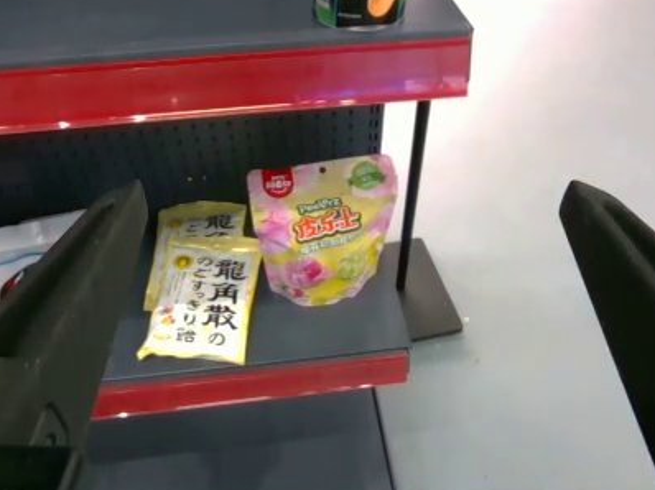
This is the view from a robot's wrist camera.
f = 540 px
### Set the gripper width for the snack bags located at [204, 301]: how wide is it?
12.0 centimeters

